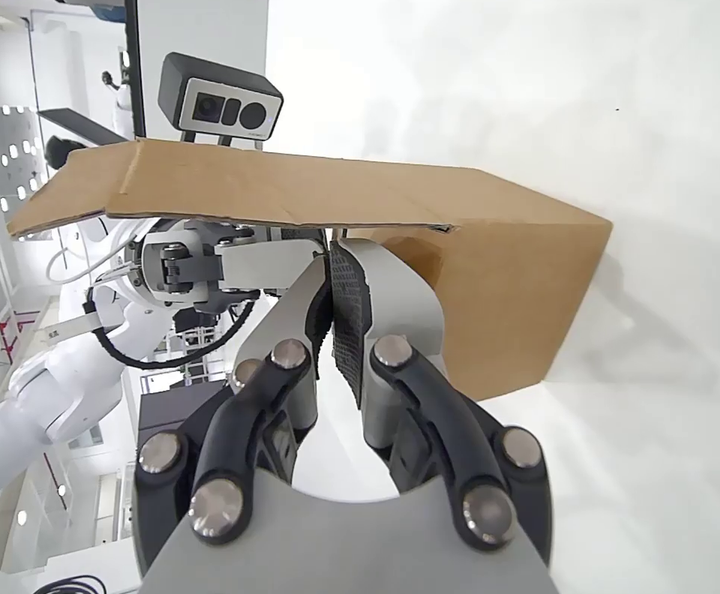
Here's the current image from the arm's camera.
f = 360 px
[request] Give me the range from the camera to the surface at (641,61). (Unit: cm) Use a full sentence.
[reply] The estimated depth of the surface at (641,61) from the camera is 11.6 cm.
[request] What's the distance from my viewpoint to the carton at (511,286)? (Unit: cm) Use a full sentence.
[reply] The z-distance from the camera to the carton at (511,286) is 13.0 cm.
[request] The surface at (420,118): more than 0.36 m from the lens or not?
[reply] No.
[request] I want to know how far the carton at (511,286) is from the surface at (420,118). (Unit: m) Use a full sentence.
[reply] Measured in 3D, the distance from the carton at (511,286) to the surface at (420,118) is 0.156 m.
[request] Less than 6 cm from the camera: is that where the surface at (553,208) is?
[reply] No.
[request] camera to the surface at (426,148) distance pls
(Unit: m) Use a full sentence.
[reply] In camera coordinates, the surface at (426,148) has a depth of 0.232 m.
